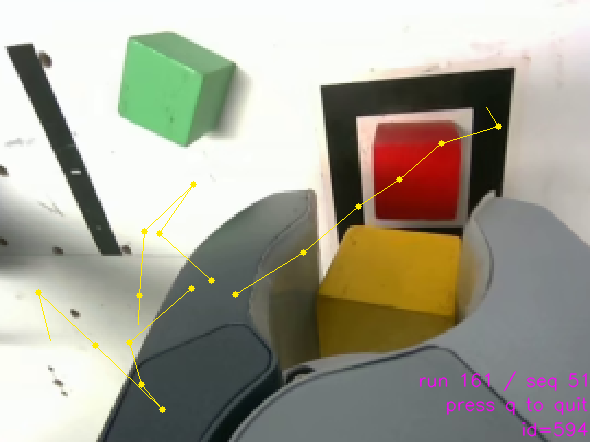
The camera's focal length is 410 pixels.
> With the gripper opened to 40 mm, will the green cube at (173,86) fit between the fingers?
No
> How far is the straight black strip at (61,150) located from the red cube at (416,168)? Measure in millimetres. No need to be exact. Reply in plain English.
Around 236 mm.
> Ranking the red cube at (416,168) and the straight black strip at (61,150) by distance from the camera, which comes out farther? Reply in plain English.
The straight black strip, I'd say.
